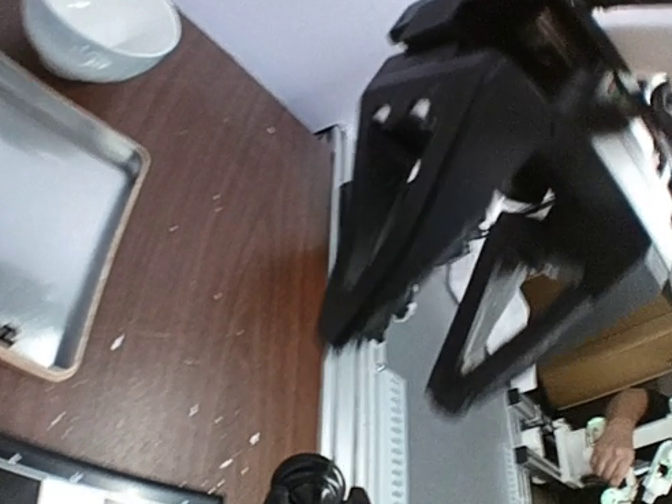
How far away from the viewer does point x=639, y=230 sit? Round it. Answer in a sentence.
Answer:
The range from the camera to point x=639, y=230 is 10 centimetres.
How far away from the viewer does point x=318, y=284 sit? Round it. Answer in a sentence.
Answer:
The range from the camera to point x=318, y=284 is 44 centimetres.
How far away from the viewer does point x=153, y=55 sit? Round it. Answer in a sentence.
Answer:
The range from the camera to point x=153, y=55 is 27 centimetres.
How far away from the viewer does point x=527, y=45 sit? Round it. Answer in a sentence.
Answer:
The range from the camera to point x=527, y=45 is 9 centimetres.
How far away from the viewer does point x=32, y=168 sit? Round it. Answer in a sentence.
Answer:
The range from the camera to point x=32, y=168 is 23 centimetres.
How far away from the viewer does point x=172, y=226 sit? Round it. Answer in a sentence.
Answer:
The range from the camera to point x=172, y=226 is 32 centimetres.
